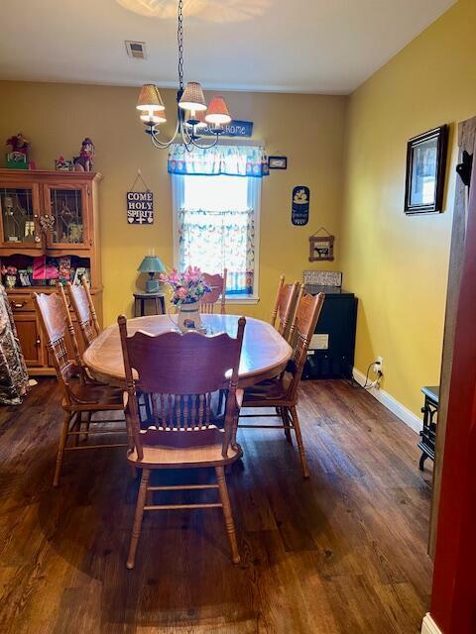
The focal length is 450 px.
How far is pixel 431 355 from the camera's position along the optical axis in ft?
9.62

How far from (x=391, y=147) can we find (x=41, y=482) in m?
3.34

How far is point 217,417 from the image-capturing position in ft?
7.32

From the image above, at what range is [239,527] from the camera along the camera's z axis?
81.7 inches

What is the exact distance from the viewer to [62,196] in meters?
4.01

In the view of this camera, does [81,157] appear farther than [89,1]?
Yes

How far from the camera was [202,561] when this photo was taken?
6.12ft

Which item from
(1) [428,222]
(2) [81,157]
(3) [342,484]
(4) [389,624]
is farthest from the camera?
(2) [81,157]

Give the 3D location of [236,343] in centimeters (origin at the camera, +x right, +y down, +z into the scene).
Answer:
(-1, 10, 166)

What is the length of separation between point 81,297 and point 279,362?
1405mm

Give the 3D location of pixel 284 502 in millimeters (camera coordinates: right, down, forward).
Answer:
(235, 948, 2281)

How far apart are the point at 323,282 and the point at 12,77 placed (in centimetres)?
346

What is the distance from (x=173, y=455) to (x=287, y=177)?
3.39 meters

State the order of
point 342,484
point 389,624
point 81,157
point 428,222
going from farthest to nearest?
point 81,157 > point 428,222 > point 342,484 > point 389,624

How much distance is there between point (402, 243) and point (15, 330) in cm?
322

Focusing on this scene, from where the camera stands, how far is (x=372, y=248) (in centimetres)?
385

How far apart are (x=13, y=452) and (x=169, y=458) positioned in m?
1.48

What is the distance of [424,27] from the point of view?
292 centimetres

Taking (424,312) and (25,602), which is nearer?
(25,602)

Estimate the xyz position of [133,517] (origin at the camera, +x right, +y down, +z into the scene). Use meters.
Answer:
(-0.50, 0.96, 2.14)

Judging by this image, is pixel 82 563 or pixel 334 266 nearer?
pixel 82 563

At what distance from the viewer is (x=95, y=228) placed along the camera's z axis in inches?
163

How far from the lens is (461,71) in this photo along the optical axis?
2.58 metres
